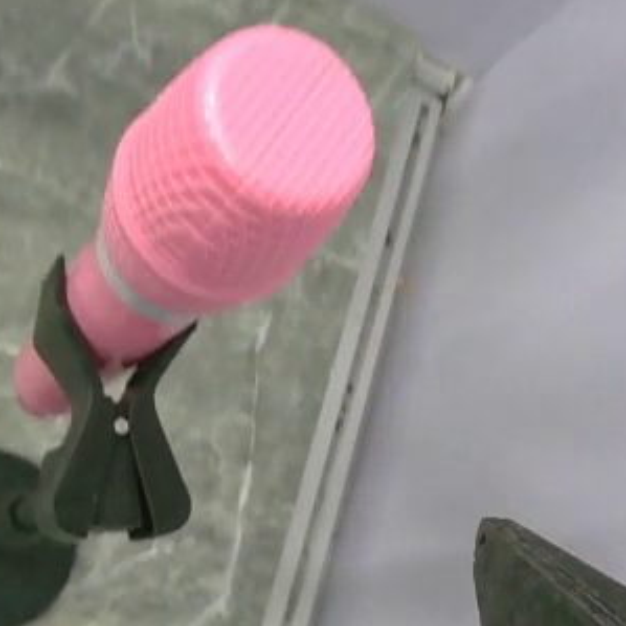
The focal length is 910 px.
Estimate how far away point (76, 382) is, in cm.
25.2
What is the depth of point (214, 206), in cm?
15.5
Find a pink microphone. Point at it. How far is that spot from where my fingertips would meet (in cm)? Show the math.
Where the fingertips would meet: at (203, 537), depth ≈ 14.9 cm
Pink microphone: at (243, 160), depth ≈ 14.9 cm
Forward = object depth - fingertip depth = 14.9 - 14.9 = 0.0 cm
Right of the fingertips ≈ 0.7 cm
Down from the fingertips ≈ -6.2 cm
Straight-line distance = √(forward² + right² + down²) = √(0.0² + 0.7² + (-6.2)²) = 6.2 cm
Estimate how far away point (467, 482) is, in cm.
55.3
